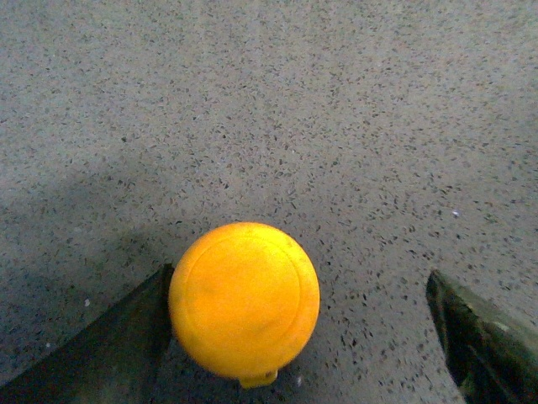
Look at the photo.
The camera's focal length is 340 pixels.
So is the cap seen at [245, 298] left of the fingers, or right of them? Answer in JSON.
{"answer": "left"}
